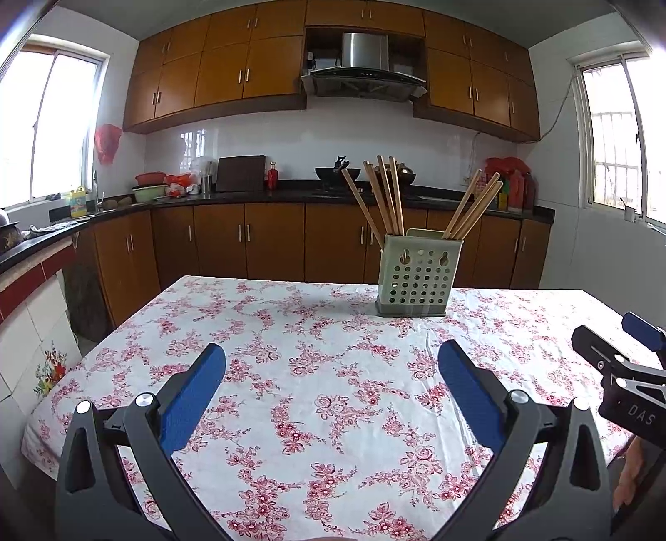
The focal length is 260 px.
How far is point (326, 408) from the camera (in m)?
0.235
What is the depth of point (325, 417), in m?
0.223
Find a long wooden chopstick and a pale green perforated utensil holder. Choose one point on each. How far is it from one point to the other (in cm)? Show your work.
Long wooden chopstick: at (369, 166), depth ≈ 31.3 cm
Pale green perforated utensil holder: at (419, 264), depth ≈ 39.0 cm
Offset across the image ≈ 15.4 cm
Depth offset = 39.0 - 31.3 = 7.7 cm
Straight-line distance = √(offset across the image² + depth offset²) = √(15.4² + 7.7²) = 17.2 cm
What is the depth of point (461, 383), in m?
0.084
